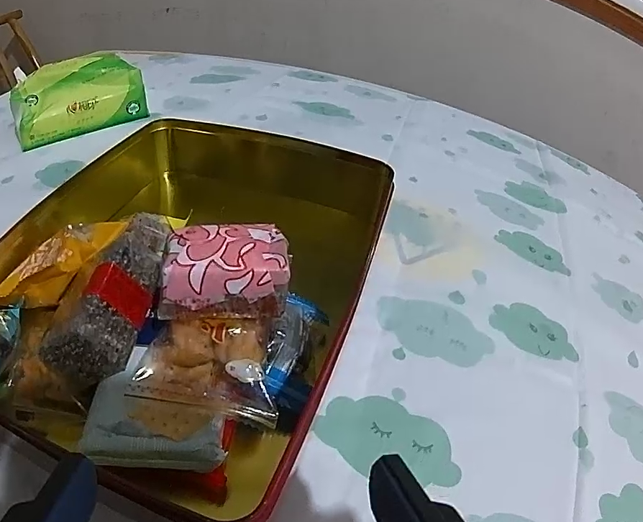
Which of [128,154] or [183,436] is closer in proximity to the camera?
[183,436]

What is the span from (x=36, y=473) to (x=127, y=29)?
1518 mm

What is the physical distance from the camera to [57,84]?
354mm

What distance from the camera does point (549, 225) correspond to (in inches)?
14.27

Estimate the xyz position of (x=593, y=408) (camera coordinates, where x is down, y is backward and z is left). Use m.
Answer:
(0.077, -0.219, -0.169)

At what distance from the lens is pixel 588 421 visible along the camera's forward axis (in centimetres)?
21.1

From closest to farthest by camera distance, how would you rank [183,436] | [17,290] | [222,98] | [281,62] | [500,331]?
1. [183,436]
2. [17,290]
3. [500,331]
4. [222,98]
5. [281,62]

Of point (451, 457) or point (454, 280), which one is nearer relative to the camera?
point (451, 457)

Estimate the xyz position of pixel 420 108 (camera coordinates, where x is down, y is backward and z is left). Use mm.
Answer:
(-191, -521, -128)

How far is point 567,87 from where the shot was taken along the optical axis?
98.1 cm

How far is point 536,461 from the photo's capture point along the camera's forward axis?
189 millimetres

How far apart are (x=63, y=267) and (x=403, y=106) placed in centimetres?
45.0

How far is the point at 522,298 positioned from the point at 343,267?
12.6 centimetres

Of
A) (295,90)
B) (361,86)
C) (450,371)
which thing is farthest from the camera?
(361,86)

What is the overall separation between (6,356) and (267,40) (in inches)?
48.39

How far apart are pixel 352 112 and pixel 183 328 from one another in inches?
14.73

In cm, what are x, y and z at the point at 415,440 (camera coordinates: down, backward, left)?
(8.0, -19.0, -4.6)

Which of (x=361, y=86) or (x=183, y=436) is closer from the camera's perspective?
(x=183, y=436)

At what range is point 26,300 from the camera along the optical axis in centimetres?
17.1

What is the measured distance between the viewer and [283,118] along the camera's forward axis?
433mm

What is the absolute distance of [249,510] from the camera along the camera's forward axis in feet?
0.50

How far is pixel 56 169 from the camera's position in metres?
0.33

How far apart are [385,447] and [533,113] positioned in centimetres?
114.8
